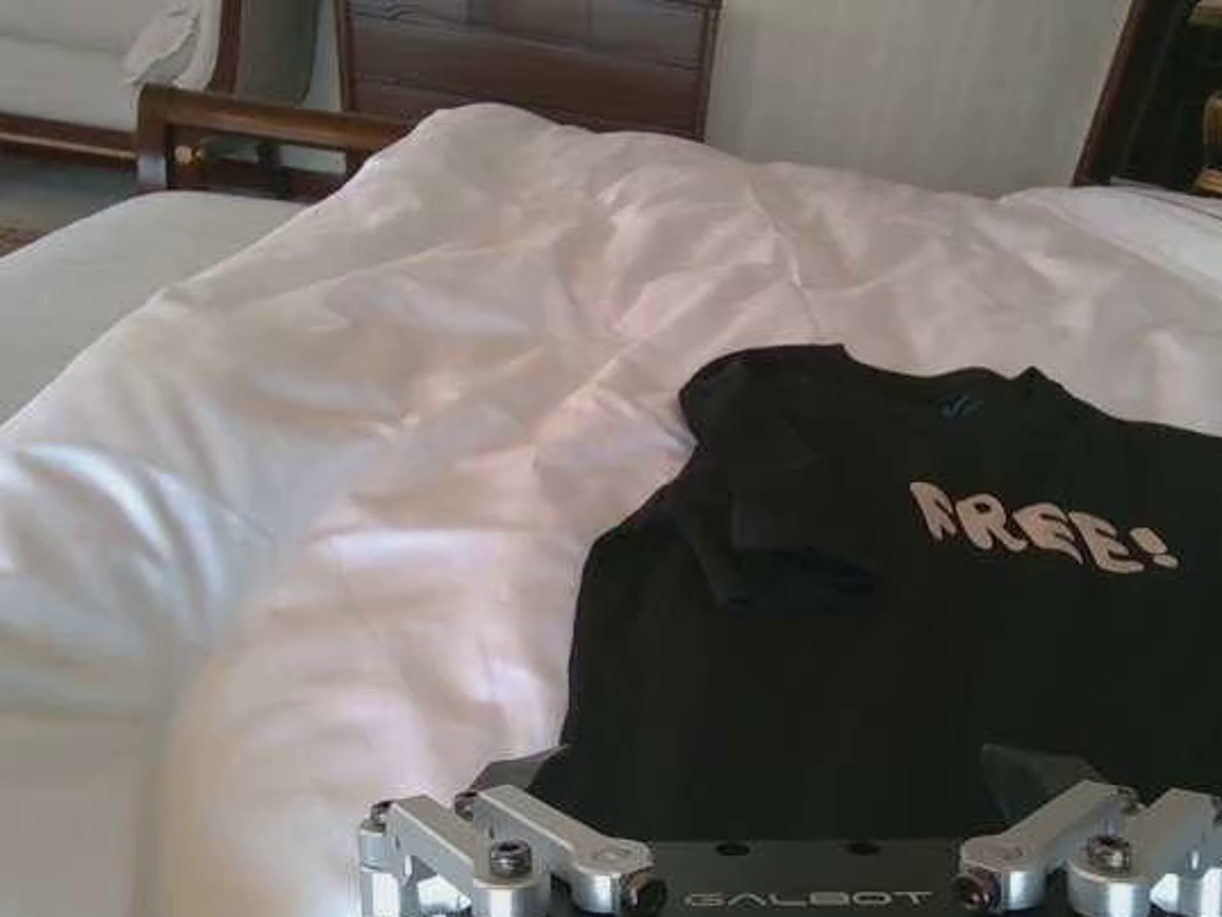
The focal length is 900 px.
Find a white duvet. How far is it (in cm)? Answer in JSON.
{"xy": [306, 510], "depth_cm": 42.0}
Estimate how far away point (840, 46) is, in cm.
324.7
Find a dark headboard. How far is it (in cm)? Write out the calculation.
Pixel: (583, 62)
Opposite edges: (342, 69), (711, 69)
Size in the image = 711 - 342 = 369 px
Real size ~ 112.9 cm
Depth = focal length * real size / size in the image = 900 * 112.9 / 369 = 275.4 cm
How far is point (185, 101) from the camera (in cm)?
147.1
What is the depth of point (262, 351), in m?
0.49
